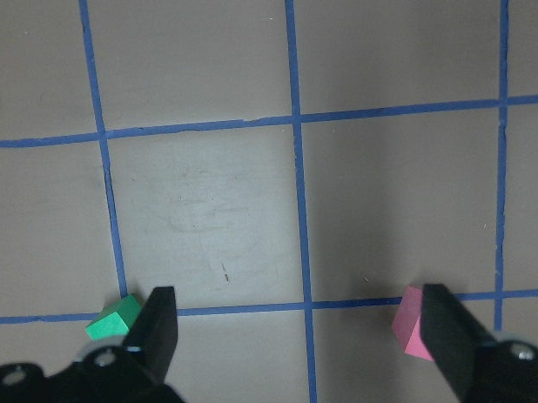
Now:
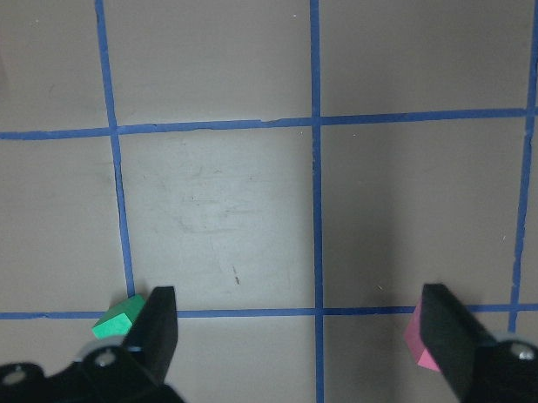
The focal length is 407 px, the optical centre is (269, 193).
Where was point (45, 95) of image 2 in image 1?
[35, 103]
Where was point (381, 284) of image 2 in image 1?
[368, 276]
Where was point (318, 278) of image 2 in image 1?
[305, 273]
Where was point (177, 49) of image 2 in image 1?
[160, 54]
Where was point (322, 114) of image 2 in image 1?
[302, 112]
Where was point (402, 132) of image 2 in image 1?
[380, 126]
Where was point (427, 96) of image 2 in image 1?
[403, 90]
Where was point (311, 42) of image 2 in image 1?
[288, 43]
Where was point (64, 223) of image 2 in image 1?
[57, 227]
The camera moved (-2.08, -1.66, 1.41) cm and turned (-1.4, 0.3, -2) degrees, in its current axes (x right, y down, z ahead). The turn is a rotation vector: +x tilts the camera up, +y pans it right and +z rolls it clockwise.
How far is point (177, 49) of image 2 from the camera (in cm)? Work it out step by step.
Match in image 1: (160, 54)
Lens distortion: small
Corrected for the turn = (160, 54) rotated by (1.4, -0.3, 2) degrees = (162, 39)
Disparity in x = 162 - 177 = -15 px
Pixels from centre = 162 - 269 = -107 px
Depth = (focal length * move right - pixels from centre * move ahead) / disparity = (407 * (-2.08) - (-107) * 1.41) / (-15) = (-846.56 - (-150.87)) / (-15) = -695.69 / (-15) = 46.4 cm
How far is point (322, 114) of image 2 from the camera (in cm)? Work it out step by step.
Match in image 1: (302, 112)
Lens distortion: small
Corrected for the turn = (302, 112) rotated by (1.4, -0.3, 2) degrees = (303, 103)
Disparity in x = 303 - 322 = -19 px
Pixels from centre = 303 - 269 = 34 px
Depth = (focal length * move right - pixels from centre * move ahead) / disparity = (407 * (-2.08) - 34 * 1.41) / (-19) = (-846.56 - 47.94) / (-19) = -894.5 / (-19) = 47.1 cm
